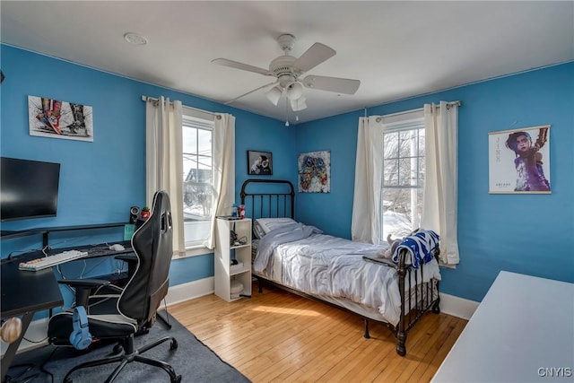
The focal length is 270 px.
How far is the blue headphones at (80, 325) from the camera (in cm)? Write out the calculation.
Opposite edges: (75, 307), (84, 349)
Real size ≈ 23.2 cm
Size in pixels = √((84 − 75)² + (349 − 307)²) = 43 px
Depth = focal length × real size / size in pixels = 270 × 23.2 / 43 = 145.7 cm
